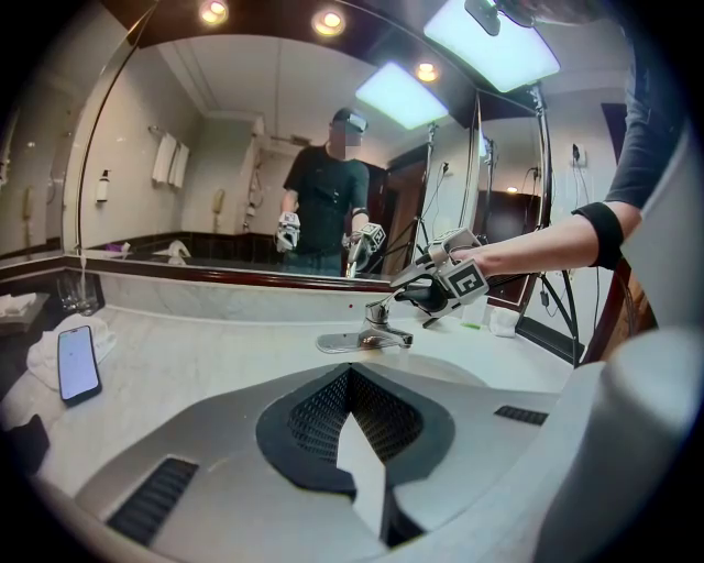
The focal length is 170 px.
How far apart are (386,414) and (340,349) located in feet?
1.004

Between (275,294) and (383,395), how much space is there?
1.183 ft

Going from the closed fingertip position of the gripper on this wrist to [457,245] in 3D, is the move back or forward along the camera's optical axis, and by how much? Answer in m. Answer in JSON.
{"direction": "forward", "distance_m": 0.164}

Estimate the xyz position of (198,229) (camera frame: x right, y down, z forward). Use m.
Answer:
(-1.400, -0.483, 1.206)

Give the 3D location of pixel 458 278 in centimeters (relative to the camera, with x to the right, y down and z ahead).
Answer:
(16.5, -0.3, 21.9)

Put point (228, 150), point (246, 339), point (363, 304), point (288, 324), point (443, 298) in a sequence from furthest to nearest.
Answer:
point (228, 150) > point (363, 304) > point (288, 324) > point (246, 339) > point (443, 298)

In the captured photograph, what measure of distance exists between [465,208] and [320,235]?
0.900 m

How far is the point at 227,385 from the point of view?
0.662ft

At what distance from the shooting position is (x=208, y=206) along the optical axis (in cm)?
119.0

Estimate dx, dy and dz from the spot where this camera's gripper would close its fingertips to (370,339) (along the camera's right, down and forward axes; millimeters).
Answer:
(50, 98, 299)

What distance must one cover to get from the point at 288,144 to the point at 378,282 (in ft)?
6.607

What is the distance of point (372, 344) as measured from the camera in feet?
1.313

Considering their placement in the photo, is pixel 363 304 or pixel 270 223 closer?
pixel 363 304

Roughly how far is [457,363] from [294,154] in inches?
93.66

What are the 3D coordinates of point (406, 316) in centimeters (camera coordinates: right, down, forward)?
(21.2, 12.9, 56.9)

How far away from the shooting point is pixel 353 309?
476 mm

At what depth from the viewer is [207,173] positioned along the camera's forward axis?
42.45 inches

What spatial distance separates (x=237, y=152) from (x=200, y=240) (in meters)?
0.909

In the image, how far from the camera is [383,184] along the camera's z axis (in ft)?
6.061

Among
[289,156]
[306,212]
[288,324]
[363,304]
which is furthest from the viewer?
[289,156]

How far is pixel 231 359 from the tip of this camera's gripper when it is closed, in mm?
284

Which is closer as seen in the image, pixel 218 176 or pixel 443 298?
pixel 443 298

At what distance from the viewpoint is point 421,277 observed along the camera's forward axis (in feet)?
1.013

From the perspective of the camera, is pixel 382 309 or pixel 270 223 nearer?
pixel 382 309

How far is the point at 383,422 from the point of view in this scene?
7.0 centimetres

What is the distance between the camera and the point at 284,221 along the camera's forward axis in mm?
730

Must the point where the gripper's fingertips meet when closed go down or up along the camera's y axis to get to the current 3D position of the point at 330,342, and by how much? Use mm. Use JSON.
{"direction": "down", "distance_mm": 93}
